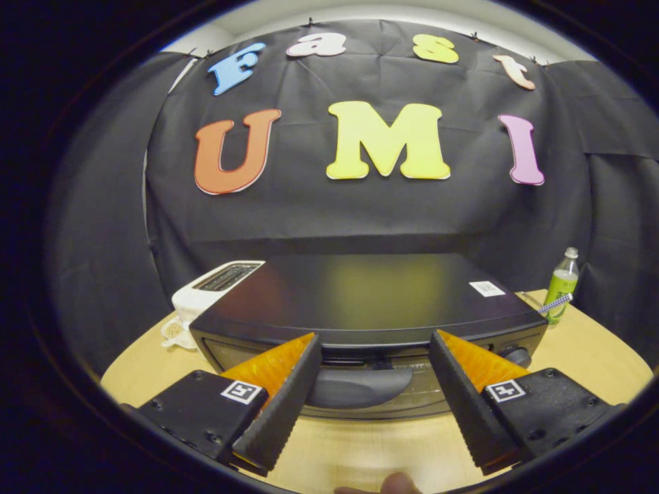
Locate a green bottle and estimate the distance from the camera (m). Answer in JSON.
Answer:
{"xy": [562, 285], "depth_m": 0.248}

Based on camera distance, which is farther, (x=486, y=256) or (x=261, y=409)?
(x=486, y=256)

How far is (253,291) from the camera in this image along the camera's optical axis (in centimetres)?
24.4

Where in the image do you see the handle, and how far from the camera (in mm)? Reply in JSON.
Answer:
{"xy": [356, 386], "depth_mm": 116}

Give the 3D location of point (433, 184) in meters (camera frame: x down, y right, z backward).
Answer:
(-0.203, 0.280, -0.555)

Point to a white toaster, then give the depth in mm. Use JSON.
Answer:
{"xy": [209, 288], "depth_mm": 334}

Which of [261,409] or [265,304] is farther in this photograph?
[265,304]

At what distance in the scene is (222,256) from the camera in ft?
2.108

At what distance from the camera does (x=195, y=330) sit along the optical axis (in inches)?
6.63

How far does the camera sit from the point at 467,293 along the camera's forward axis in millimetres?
194

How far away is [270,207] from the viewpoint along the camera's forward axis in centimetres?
61.0

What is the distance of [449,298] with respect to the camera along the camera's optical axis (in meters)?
0.191

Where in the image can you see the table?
(590,356)

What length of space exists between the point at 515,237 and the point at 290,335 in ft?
2.426

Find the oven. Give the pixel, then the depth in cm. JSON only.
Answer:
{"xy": [370, 302], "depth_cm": 20.4}

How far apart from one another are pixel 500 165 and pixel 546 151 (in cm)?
29.5

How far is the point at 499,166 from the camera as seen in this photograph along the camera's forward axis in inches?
19.73

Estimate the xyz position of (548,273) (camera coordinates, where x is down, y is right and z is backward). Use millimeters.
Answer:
(106, 799, -533)

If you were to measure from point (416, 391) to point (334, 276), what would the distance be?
17.5 centimetres

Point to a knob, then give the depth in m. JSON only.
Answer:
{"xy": [516, 355], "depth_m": 0.121}

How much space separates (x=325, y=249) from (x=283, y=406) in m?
0.540

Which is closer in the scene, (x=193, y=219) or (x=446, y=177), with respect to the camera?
(x=446, y=177)

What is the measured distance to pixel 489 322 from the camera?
0.142 meters
